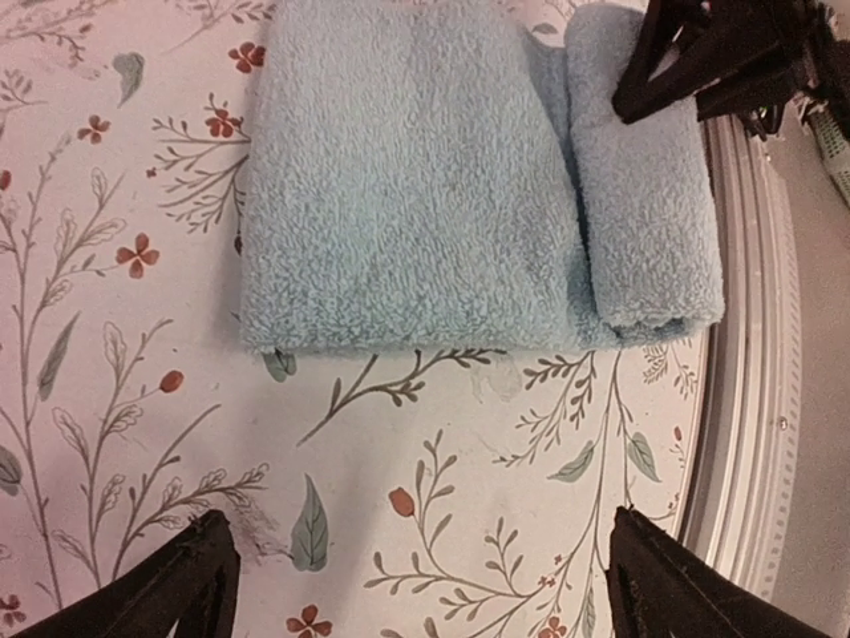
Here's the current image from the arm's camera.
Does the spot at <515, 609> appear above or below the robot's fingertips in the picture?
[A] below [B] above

[A]

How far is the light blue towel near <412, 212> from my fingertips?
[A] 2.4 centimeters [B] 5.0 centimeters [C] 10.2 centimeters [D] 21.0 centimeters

[C]

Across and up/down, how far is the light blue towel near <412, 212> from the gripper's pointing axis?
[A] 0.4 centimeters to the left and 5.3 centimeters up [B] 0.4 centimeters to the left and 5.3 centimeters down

[A]

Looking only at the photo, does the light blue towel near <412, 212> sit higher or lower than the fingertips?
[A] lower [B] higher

[B]

